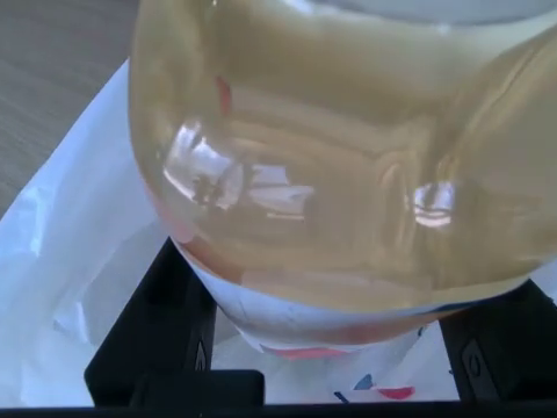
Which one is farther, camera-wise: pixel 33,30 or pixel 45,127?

Of pixel 33,30 and pixel 45,127, the one sitting further away is pixel 33,30.

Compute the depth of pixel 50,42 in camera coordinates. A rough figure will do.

The camera sees pixel 50,42 at a depth of 0.37 m.

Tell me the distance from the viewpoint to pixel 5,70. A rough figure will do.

From the viewpoint of this photo, pixel 5,70 is 0.36 m away.

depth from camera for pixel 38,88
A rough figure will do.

Looking through the camera, pixel 38,88 is about 0.34 m away.

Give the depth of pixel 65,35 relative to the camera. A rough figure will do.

In this image, the depth of pixel 65,35 is roughly 0.37 m.

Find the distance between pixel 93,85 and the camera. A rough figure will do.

Looking through the camera, pixel 93,85 is about 0.33 m away.

